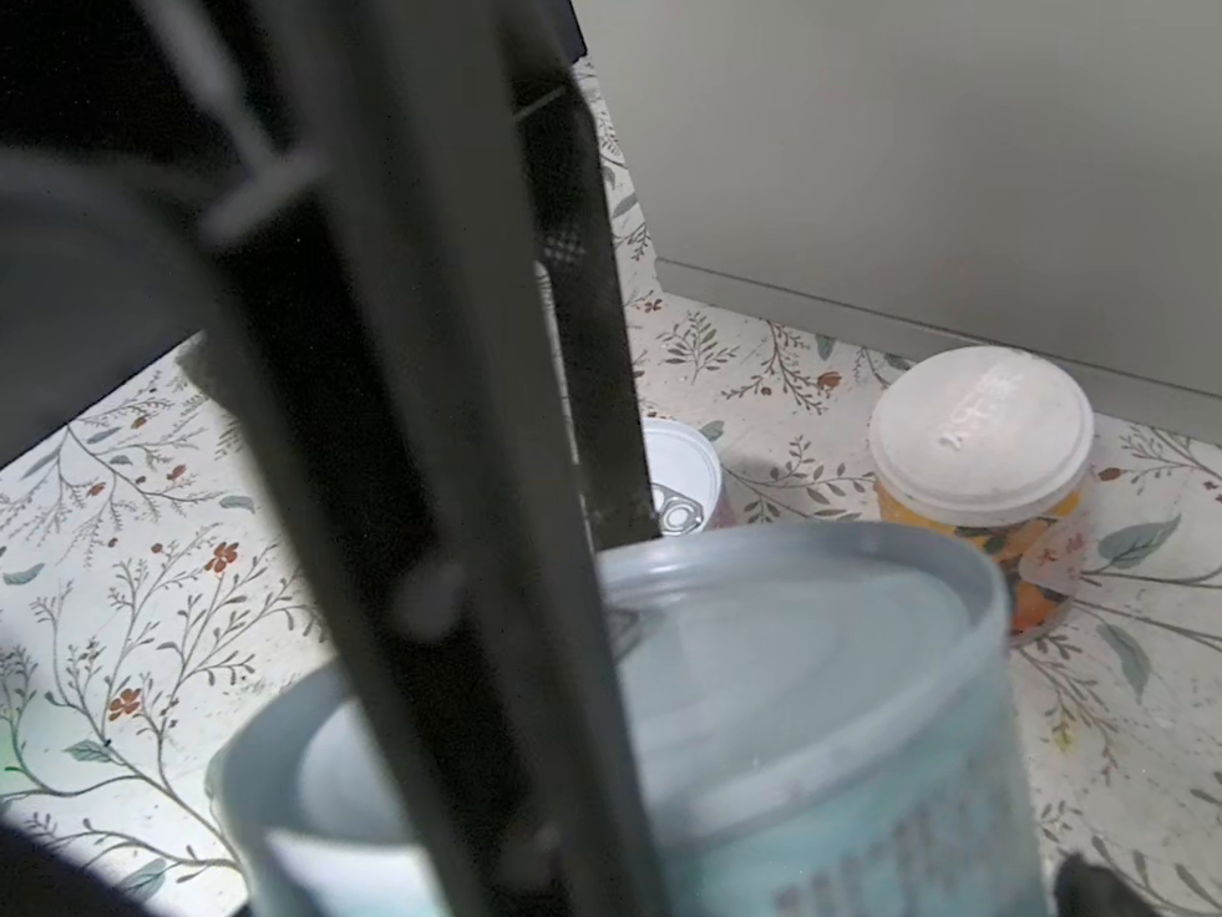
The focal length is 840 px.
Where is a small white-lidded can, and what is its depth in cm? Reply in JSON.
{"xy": [984, 426], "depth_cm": 25.6}
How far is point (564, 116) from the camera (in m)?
0.11
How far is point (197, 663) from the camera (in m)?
0.39
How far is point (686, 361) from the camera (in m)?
0.44
